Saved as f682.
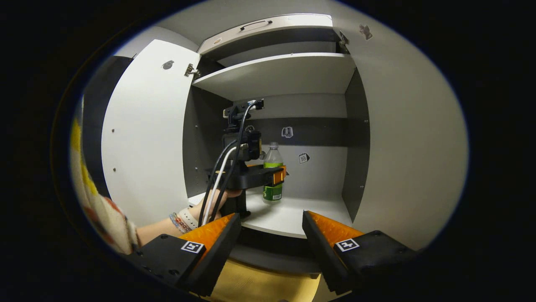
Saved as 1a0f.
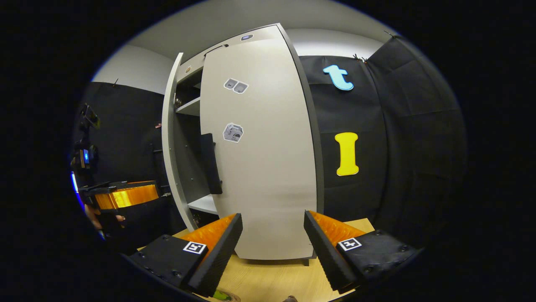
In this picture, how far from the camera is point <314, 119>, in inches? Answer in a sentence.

The estimated depth of point <314, 119> from the camera is 10.1 in.

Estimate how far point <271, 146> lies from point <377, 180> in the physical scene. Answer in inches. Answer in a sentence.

The estimated distance from point <271, 146> to point <377, 180> is 36.7 in.

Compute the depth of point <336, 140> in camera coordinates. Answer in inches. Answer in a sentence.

The estimated depth of point <336, 140> from the camera is 31.9 in.

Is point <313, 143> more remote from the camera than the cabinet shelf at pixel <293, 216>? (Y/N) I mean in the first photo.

Y

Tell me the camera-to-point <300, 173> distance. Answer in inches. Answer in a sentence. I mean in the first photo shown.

From where the picture was taken, point <300, 173> is about 18.4 in away.

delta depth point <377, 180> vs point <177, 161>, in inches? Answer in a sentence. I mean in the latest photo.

The depth of point <377, 180> exceeds that of point <177, 161> by 11.9 in.

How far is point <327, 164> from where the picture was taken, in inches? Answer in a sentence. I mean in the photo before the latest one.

The distance between the lens and point <327, 164> is 17.1 in.

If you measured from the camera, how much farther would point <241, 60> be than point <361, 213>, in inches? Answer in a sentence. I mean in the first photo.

From the camera, point <241, 60> is more distant than point <361, 213> by 9.9 in.

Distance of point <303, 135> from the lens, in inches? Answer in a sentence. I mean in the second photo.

The range from the camera to point <303, 135> is 10.1 in.

